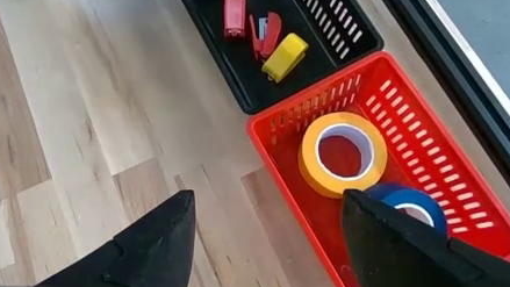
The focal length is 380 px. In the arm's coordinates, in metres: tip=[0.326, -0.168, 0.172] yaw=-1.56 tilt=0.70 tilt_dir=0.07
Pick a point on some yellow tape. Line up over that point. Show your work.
Yellow tape: at (342, 153)
Where the gripper would land: (261, 246)
Error right in the image ≈ 0.065 m
Error up in the image ≈ 0.070 m
Image right, in the arm's axes = (cos(yaw), sin(yaw)) = (cos(-1.56), sin(-1.56)) = (0.011, -1.000)
Image up, in the arm's axes = (-sin(yaw), cos(yaw)) = (1.000, 0.011)
Move = error right × image right + error up × image up = 0.065 × (0.011, -1.000) + 0.070 × (1.000, 0.011) = (0.071, -0.064) m
New position = tip + move = (0.326, -0.168) + (0.071, -0.064) = (0.397, -0.232) m
Length of the move = √(0.071² + (-0.064)²) = 0.096 m
Already lined up (within 0.02 m)? 0.096 ≥ 0.02, so no
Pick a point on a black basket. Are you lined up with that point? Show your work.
Black basket: at (331, 0)
Where the gripper would land: (261, 246)
Error right in the image ≈ 0.058 m
Error up in the image ≈ 0.183 m
Image right, in the arm's axes = (cos(yaw), sin(yaw)) = (cos(-1.56), sin(-1.56)) = (0.011, -1.000)
Image up, in the arm's axes = (-sin(yaw), cos(yaw)) = (1.000, 0.011)
Move = error right × image right + error up × image up = 0.058 × (0.011, -1.000) + 0.183 × (1.000, 0.011) = (0.184, -0.056) m
New position = tip + move = (0.326, -0.168) + (0.184, -0.056) = (0.510, -0.224) m
Length of the move = √(0.184² + (-0.056)²) = 0.192 m
Lined up (within 0.02 m)? 0.192 ≥ 0.02, so no
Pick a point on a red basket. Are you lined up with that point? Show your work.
Red basket: at (464, 181)
Where the gripper would land: (261, 246)
Error right in the image ≈ 0.131 m
Error up in the image ≈ 0.037 m
Image right, in the arm's axes = (cos(yaw), sin(yaw)) = (cos(-1.56), sin(-1.56)) = (0.011, -1.000)
Image up, in the arm's axes = (-sin(yaw), cos(yaw)) = (1.000, 0.011)
Move = error right × image right + error up × image up = 0.131 × (0.011, -1.000) + 0.037 × (1.000, 0.011) = (0.038, -0.131) m
New position = tip + move = (0.326, -0.168) + (0.038, -0.131) = (0.364, -0.299) m
Length of the move = √(0.038² + (-0.131)²) = 0.136 m
Lined up (within 0.02 m)? 0.136 ≥ 0.02, so no
